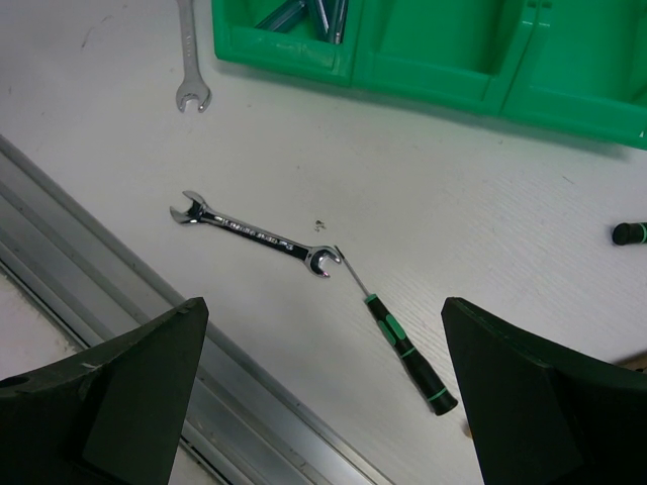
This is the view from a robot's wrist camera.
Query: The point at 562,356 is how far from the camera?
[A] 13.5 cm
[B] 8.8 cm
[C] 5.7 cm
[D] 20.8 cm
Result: [B]
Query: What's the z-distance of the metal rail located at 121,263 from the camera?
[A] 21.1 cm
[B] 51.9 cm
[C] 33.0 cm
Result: [C]
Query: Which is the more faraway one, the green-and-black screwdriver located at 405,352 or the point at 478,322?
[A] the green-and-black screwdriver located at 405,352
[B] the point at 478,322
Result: [A]
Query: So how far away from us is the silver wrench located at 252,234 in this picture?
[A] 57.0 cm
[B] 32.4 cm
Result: [B]
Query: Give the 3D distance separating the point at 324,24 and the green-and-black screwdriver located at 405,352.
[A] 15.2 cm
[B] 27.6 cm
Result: [B]
